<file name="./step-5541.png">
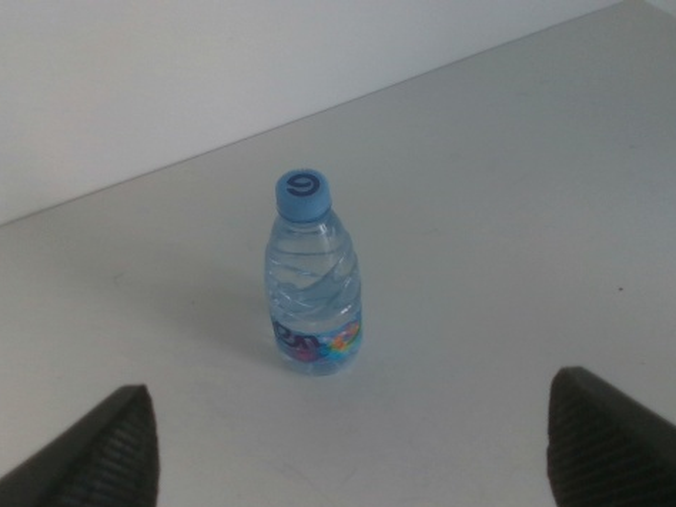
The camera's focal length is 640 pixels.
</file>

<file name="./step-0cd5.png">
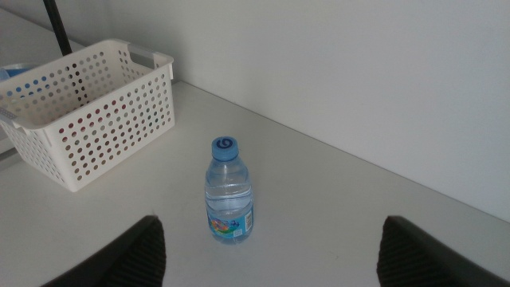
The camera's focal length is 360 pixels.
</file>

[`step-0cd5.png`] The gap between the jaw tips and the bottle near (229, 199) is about 0.337 m.
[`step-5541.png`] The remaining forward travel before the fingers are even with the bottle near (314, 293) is 0.274 m.
